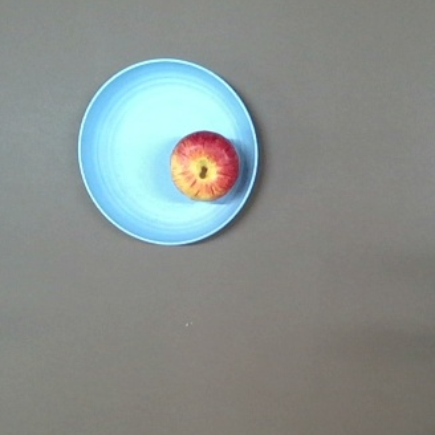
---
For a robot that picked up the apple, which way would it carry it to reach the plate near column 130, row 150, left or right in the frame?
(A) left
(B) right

A

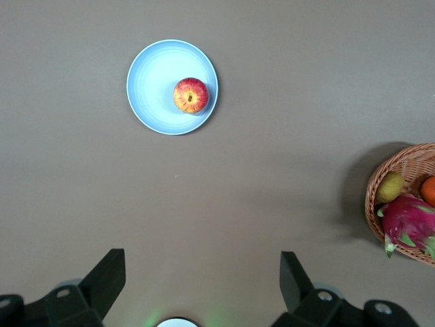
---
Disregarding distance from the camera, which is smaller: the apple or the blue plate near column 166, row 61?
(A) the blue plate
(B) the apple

B

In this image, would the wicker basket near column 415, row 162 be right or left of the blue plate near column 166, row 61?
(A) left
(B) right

B

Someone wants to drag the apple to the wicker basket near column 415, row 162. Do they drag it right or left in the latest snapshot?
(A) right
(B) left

A

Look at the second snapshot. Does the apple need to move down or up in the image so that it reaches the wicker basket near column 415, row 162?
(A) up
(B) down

B

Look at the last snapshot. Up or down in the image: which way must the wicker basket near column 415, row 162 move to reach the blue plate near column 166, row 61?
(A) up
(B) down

A

